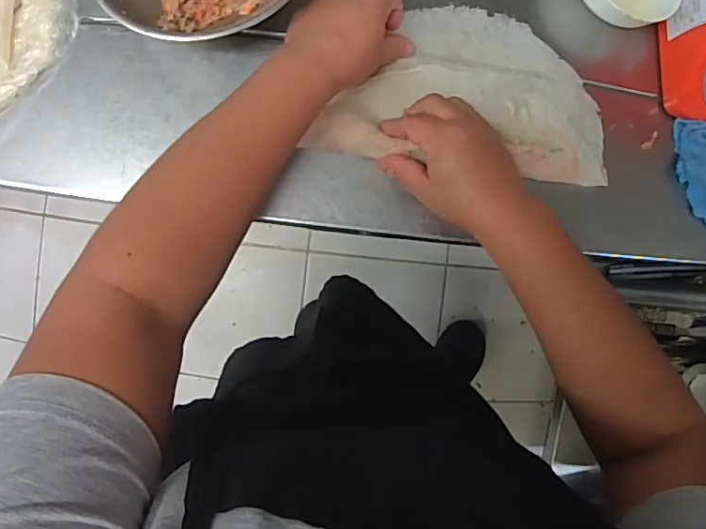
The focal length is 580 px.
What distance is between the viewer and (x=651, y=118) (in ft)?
1.507

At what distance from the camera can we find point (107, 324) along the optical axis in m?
0.260

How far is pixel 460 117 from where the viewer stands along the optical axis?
38.2 centimetres

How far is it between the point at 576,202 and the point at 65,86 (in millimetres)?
434

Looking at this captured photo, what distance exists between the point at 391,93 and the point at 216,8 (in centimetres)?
15.3

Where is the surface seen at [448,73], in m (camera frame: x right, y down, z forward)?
(0.077, -0.149, 0.434)

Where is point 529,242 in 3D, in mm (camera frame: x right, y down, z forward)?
(113, -12, 358)

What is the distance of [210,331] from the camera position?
1241mm

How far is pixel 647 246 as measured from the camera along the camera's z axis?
0.463 metres

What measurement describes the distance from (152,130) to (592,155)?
35.1 cm

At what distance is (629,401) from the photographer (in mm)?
316

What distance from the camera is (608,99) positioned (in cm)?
45.7

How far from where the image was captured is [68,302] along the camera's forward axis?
0.860ft

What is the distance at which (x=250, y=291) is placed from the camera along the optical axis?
1221 mm

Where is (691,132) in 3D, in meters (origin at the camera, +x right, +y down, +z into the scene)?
(0.309, -0.107, 0.448)
